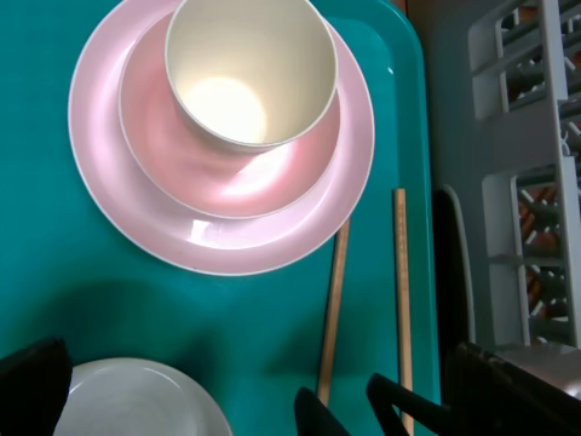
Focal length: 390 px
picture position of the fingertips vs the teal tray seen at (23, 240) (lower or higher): lower
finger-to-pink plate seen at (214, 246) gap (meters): 0.141
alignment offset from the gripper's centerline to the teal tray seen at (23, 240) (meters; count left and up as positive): [0.136, -0.038]
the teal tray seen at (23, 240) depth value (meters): 0.225
